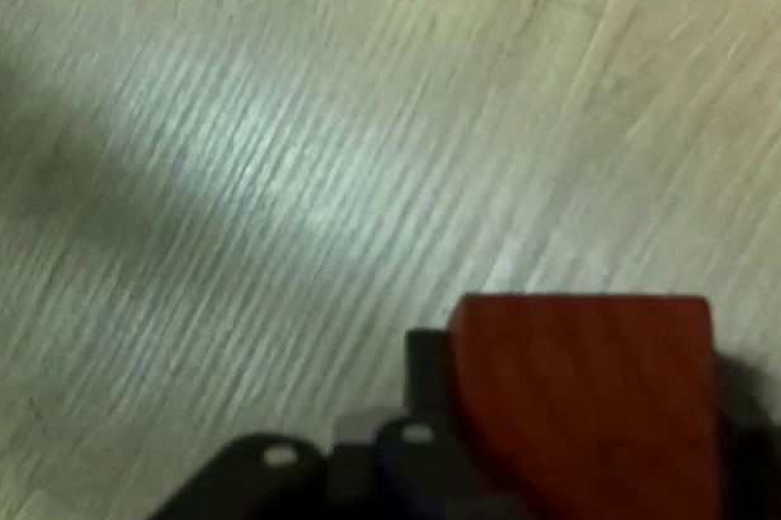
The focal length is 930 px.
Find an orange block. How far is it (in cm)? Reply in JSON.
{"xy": [592, 412], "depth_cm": 14.2}
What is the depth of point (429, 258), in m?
0.204
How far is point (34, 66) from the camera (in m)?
0.246
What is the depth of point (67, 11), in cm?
24.5
